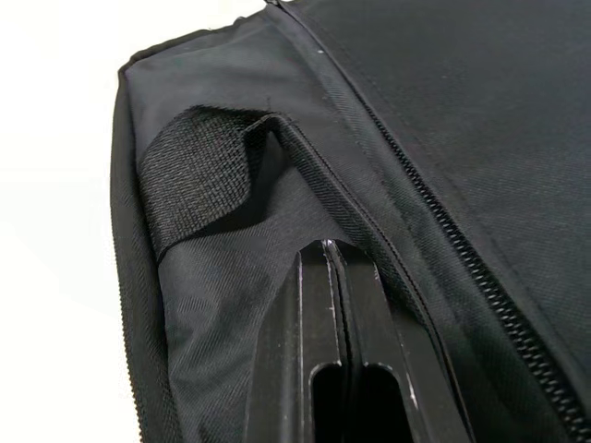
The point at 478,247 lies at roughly 8 centimeters from the camera.
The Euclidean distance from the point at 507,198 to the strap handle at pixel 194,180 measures 9 centimeters.
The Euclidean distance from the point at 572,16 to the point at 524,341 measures 14 centimeters.
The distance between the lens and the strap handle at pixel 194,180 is 11 centimeters.
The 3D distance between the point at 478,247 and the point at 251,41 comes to 13 centimeters.
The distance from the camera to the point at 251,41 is 16 centimeters.
